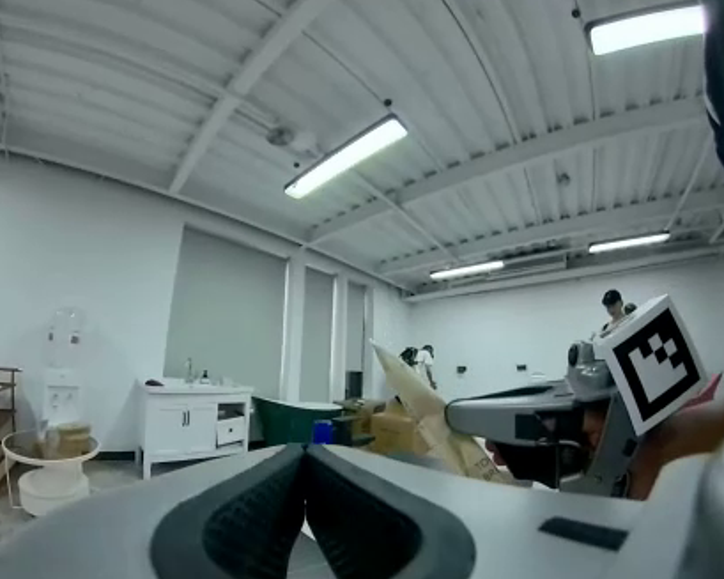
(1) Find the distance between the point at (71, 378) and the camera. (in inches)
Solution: Somewhere near 47.0 in.
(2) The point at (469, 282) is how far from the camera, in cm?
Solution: I'd say 555.3 cm.
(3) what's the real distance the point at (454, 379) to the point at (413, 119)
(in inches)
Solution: Approximately 191.2 in.
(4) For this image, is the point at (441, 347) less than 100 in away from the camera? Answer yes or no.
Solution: No
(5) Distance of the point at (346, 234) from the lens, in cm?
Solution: 411.4 cm from the camera.
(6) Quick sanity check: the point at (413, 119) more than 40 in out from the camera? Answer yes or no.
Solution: Yes
